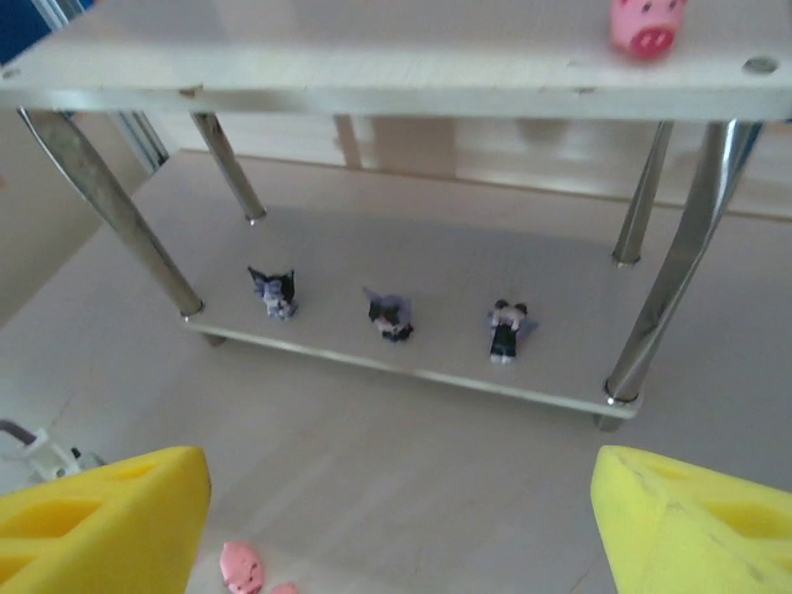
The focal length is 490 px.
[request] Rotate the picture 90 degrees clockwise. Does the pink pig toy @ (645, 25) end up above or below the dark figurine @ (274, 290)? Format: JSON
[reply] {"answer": "below"}
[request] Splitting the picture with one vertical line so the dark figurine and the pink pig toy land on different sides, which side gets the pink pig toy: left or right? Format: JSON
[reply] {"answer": "right"}
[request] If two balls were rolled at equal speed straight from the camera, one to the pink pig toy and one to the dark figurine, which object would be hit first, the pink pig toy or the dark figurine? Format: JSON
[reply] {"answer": "the pink pig toy"}
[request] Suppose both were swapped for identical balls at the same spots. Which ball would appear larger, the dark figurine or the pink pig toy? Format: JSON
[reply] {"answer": "the pink pig toy"}
